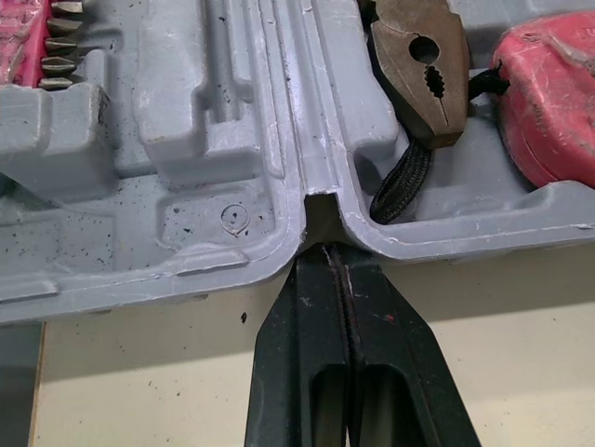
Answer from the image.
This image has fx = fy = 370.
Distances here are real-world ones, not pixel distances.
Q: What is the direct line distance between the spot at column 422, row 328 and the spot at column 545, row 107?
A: distance from the spot at column 422, row 328 to the spot at column 545, row 107 is roughly 7.0 cm
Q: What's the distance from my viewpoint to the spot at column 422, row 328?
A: As far as I can tell, the spot at column 422, row 328 is 6.6 cm from the camera.
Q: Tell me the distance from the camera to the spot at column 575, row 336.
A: Relative to the camera, the spot at column 575, row 336 sits at a depth of 9.3 cm.
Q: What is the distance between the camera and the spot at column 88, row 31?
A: In this image, the depth of the spot at column 88, row 31 is roughly 11.9 cm.
